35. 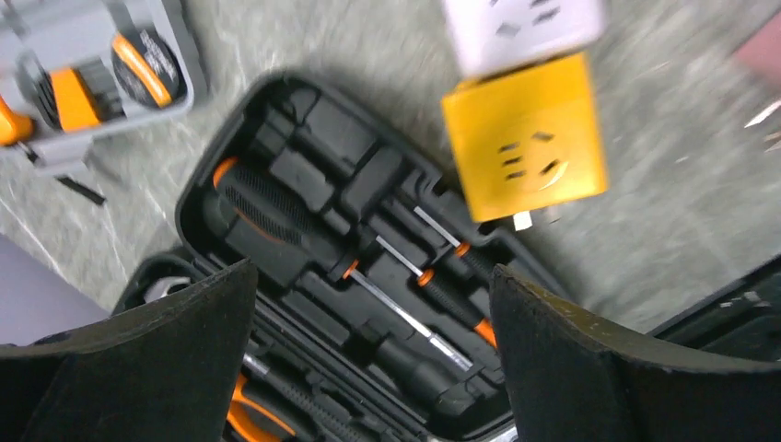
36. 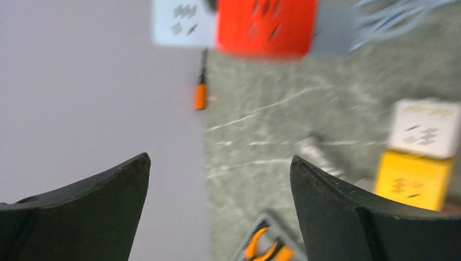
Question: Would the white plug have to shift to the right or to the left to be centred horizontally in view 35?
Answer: Left

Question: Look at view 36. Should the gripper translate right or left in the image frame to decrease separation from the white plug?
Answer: Right

